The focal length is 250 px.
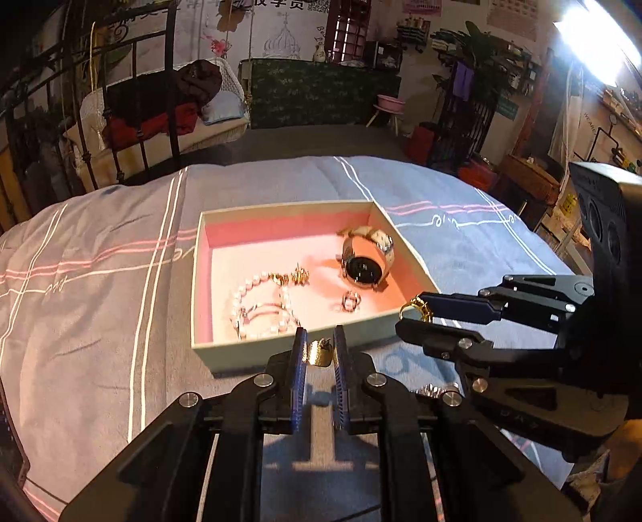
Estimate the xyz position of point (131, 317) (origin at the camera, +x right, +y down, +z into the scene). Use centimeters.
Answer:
(-19.7, 4.9, 19.8)

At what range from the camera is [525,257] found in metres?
0.34

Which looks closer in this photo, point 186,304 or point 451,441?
point 451,441

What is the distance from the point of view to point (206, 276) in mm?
223

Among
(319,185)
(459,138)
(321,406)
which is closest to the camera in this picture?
(321,406)

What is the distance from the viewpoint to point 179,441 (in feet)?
0.16

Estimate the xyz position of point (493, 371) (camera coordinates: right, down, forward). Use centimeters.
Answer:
(7.5, 4.4, 8.2)

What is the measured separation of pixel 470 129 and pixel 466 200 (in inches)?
90.03

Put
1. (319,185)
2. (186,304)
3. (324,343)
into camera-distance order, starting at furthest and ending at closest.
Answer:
(319,185) > (186,304) > (324,343)

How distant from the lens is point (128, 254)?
25.2 centimetres

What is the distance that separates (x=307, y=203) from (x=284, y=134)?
2.15 meters

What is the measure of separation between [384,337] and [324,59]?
121.75 inches

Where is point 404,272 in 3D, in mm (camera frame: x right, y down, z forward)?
(86, 2, 244)

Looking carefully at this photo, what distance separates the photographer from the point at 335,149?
1.87 meters

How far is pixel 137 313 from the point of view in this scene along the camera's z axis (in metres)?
0.20

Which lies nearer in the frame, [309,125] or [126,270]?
[126,270]

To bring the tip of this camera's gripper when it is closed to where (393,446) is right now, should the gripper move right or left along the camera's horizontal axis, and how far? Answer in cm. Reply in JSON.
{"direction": "right", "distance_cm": 1.9}

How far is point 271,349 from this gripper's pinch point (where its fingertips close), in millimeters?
50

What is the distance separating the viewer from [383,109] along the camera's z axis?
89.47 inches

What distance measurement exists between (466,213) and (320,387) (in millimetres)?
398

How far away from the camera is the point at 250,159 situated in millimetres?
1591

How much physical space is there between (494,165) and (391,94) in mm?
1556

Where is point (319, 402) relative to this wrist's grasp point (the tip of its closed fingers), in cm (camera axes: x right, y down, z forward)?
(-0.1, 6.4, 3.6)

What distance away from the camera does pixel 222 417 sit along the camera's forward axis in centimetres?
6.4

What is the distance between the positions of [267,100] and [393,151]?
128.3 centimetres

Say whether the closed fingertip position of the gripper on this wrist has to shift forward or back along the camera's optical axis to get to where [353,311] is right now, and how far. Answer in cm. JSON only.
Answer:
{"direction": "forward", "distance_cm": 10.1}

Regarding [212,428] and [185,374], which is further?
[185,374]
